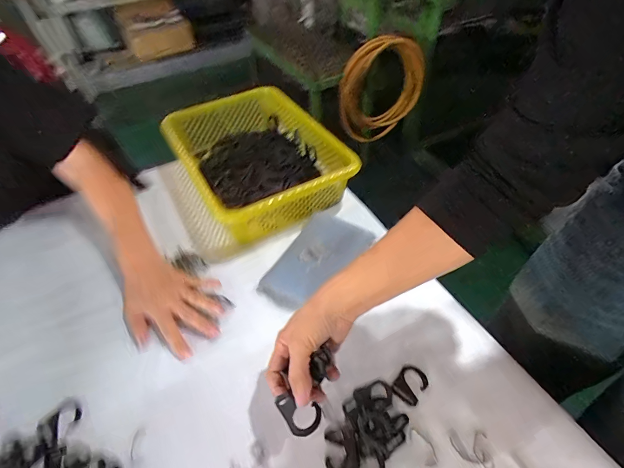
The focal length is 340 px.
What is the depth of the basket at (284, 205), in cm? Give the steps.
Edge pixels: (188, 233), (356, 154)
Actual span ≈ 35.7 cm
Span in pixels = sqrt((356 - 188)^2 + (233 - 154)^2) = 186 px
Depth = focal length * actual span / span in pixels = 340 * 35.7 / 186 = 65.3 cm
